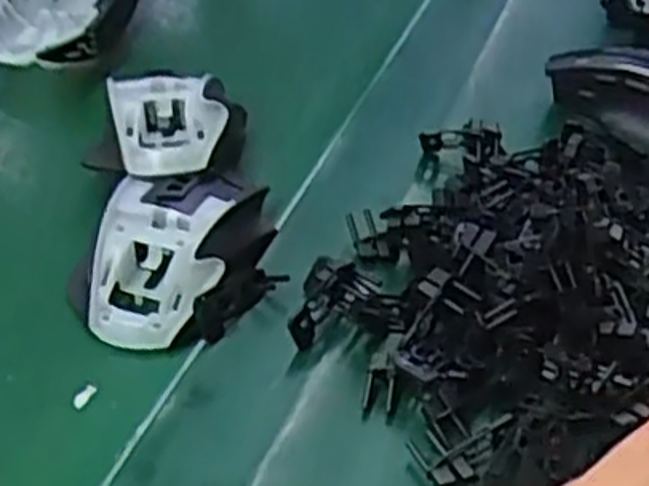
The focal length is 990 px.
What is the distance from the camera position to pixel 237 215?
0.466 meters

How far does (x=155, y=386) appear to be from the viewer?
41.5 cm

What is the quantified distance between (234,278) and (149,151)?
77mm

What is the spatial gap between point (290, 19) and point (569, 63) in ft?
2.287

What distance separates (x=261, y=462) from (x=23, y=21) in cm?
34.0

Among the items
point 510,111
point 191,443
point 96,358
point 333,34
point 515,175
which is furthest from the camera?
point 333,34

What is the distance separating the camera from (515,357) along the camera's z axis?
409 mm

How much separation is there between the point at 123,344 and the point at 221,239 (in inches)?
2.48

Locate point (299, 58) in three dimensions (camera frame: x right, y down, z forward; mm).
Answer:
(-30, -231, 1252)

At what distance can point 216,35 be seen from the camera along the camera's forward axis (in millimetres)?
1334

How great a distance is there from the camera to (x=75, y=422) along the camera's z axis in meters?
0.405

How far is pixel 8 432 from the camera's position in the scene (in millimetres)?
400

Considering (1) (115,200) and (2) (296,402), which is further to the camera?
(1) (115,200)

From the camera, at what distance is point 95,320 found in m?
0.435

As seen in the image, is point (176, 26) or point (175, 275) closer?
point (175, 275)

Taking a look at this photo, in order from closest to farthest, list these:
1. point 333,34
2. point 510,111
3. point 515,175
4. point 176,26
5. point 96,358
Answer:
1. point 96,358
2. point 515,175
3. point 510,111
4. point 333,34
5. point 176,26

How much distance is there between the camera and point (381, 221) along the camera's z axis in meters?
0.461

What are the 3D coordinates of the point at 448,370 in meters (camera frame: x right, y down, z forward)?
(0.050, 0.051, 0.394)

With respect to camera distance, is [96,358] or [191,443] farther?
[96,358]

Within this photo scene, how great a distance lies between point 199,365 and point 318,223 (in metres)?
0.116

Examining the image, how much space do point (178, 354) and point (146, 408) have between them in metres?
0.030

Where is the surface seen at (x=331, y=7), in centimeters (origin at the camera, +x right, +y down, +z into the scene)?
(0.9, -25.9, 110.1)

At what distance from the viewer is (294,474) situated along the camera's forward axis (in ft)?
1.232
